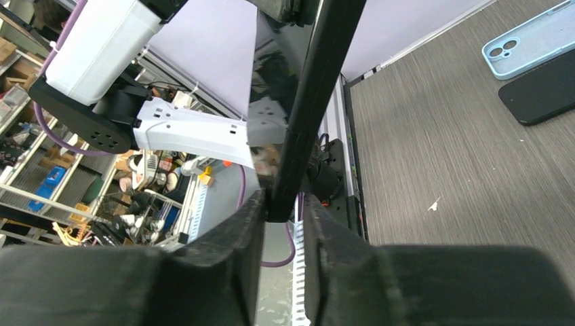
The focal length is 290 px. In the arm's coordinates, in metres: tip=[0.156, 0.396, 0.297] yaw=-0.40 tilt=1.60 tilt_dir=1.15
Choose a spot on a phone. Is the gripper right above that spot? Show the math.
Phone: pixel (538, 96)
Spot straight below the gripper: (454, 313)
Offset right in the image ≈ 0.178 m
Offset up in the image ≈ 0.212 m
Image right, in the arm's axes = (cos(yaw), sin(yaw)) = (cos(-0.40), sin(-0.40)) = (0.921, -0.389)
Image up, in the arm's axes = (-sin(yaw), cos(yaw)) = (0.389, 0.921)
Move = offset right × image right + offset up × image up = 0.178 × (0.921, -0.389) + 0.212 × (0.389, 0.921) = (0.246, 0.126) m
New position = tip + move = (0.156, 0.396) + (0.246, 0.126) = (0.402, 0.522) m
Distance to move = √(0.246² + 0.126²) = 0.276 m
Lined up (within 0.02 m)? 0.276 ≥ 0.02, so no
